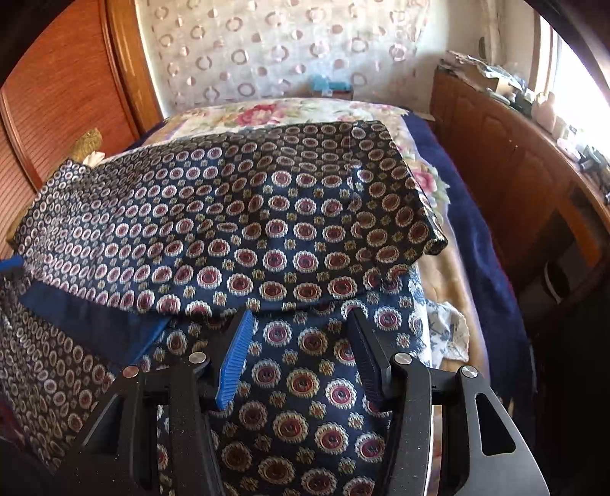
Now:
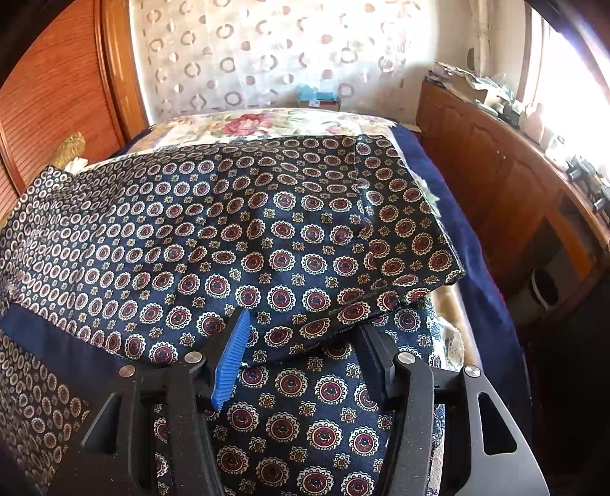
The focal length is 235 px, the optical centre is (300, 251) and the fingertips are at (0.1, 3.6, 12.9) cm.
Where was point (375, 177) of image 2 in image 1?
[367, 158]
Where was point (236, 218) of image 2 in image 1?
[239, 196]
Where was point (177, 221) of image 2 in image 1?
[189, 200]
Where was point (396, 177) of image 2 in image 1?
[387, 157]
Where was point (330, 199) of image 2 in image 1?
[323, 177]
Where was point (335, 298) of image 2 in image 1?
[322, 260]
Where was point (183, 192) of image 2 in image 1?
[194, 175]
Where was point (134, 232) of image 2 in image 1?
[150, 211]
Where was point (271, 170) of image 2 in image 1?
[271, 153]
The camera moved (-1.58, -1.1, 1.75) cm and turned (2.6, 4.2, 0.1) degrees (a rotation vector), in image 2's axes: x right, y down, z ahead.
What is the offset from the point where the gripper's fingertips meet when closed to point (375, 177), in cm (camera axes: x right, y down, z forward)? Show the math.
Same point in image 1: (367, 158)
Lens distortion: small
With the camera's turn undone = (367, 158) rotated by (-2.6, -4.2, -0.1) degrees = (348, 172)
Parallax in x = 348 − 375 = -27 px
Pixels from centre = 348 − 300 = 48 px
Depth = (focal length × move right − pixels from centre × move ahead) ÷ parallax = (235 × (-1.58) − 48 × 1.75) ÷ (-27) = (-371.3 − 84) ÷ (-27) = -455.3 ÷ (-27) = 16.9 cm
Right of the camera ≈ 5.8 cm
Down from the camera ≈ -5.8 cm
Offset = (right, down, depth) − fingertips = (5.8, -5.8, 16.9) − (0.1, 3.6, 12.9) = (5.7, -9.4, 4.0) cm
If I closed now, would that point be between the fingertips? no
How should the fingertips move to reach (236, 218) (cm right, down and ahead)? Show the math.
Same point in image 1: (239, 196)
Lens distortion: small
With the camera's turn undone = (239, 196) rotated by (-2.6, -4.2, -0.1) degrees = (221, 206)
Parallax in x = 221 − 236 = -15 px
Pixels from centre = 221 − 300 = -79 px
Depth = (focal length × move right − pixels from centre × move ahead) ÷ parallax = (235 × (-1.58) − (-79) × 1.75) ÷ (-15) = (-371.3 − (-138.25)) ÷ (-15) = -233.05 ÷ (-15) = 15.5 cm
Right of the camera ≈ -4.4 cm
Down from the camera ≈ -2.3 cm
Offset = (right, down, depth) − fingertips = (-4.4, -2.3, 15.5) − (0.1, 3.6, 12.9) = (-4.5, -5.9, 2.6) cm
If I closed now, would that point be between the fingertips? no
